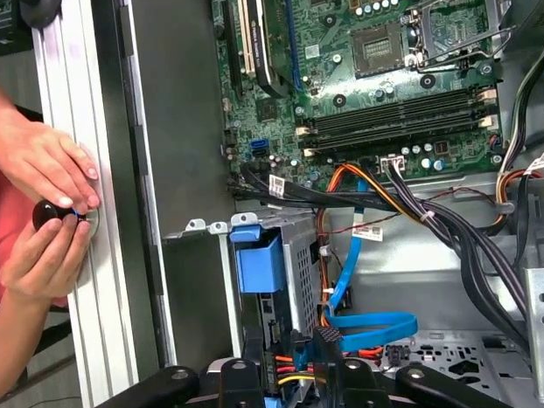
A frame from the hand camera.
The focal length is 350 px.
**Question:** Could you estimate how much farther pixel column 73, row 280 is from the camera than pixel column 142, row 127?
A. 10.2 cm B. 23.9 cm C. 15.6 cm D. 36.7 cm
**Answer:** B

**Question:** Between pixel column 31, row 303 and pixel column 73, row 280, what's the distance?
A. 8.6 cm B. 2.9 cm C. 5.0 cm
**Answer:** A

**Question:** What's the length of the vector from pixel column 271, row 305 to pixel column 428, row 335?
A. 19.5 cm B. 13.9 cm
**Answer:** A

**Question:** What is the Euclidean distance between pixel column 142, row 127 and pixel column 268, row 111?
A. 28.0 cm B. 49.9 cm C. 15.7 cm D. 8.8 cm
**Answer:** C

